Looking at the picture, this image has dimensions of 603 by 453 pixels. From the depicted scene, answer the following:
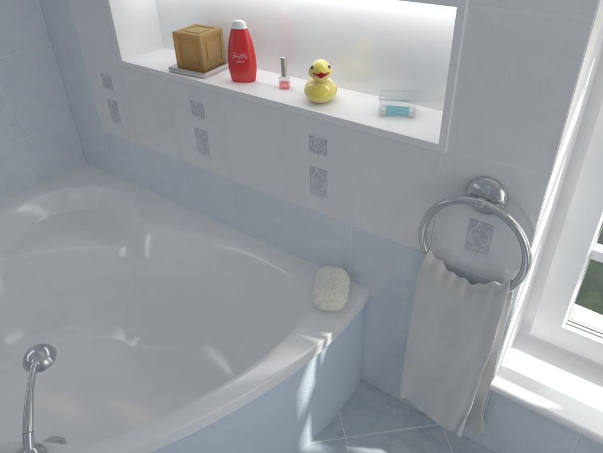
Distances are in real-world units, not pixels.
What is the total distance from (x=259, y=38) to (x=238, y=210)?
0.60m

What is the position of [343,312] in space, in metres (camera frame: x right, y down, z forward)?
(0.13, 0.26, 1.60)

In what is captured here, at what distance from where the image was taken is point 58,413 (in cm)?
183

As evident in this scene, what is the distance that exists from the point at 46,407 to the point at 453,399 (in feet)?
4.59

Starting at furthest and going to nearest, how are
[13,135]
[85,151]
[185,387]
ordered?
[85,151] → [13,135] → [185,387]

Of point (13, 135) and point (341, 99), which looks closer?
point (341, 99)

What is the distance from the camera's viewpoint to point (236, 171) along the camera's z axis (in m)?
1.82

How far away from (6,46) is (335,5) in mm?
1346

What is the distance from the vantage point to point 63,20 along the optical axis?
2028mm

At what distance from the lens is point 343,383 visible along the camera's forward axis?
1775mm

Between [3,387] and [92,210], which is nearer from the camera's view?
[3,387]

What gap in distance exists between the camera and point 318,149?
5.04ft

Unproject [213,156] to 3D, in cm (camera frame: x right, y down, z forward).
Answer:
(-31, -25, 186)

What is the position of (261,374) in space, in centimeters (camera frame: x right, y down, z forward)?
(-11, 40, 142)

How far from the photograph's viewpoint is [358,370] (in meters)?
1.89

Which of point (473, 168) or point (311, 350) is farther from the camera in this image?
point (311, 350)

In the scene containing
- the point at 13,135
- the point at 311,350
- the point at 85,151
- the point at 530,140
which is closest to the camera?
the point at 530,140

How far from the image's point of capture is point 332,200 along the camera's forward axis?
1599 millimetres

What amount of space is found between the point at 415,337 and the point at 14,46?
1.86m

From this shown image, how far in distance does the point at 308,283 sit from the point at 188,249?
1.73 feet

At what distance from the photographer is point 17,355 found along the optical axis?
2039 mm

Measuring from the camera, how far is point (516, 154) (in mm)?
1178

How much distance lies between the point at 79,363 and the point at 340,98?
1409mm
